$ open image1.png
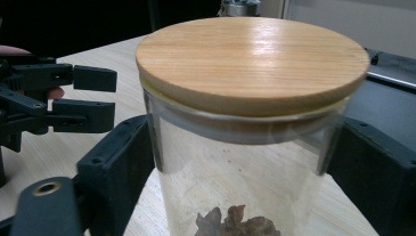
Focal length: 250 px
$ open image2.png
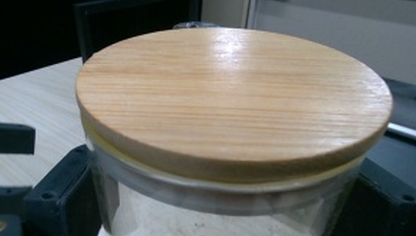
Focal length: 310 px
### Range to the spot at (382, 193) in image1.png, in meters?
About 0.070 metres.

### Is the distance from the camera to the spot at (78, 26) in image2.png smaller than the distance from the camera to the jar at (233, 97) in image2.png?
No.

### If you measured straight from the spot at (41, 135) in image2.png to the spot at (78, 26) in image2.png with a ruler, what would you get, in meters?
About 0.132 metres.

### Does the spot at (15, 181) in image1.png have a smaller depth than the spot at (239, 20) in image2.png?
Yes.

